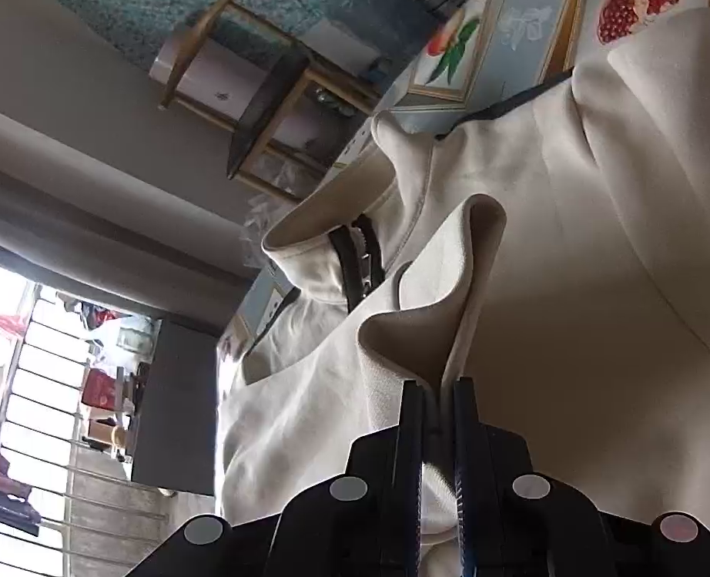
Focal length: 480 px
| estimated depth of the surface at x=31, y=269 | 1.32 metres. |
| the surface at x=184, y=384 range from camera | 1.45 metres. |
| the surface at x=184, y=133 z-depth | 1.67 metres. |
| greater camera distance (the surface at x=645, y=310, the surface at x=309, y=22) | The surface at x=309, y=22. |
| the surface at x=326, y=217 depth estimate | 0.36 metres. |
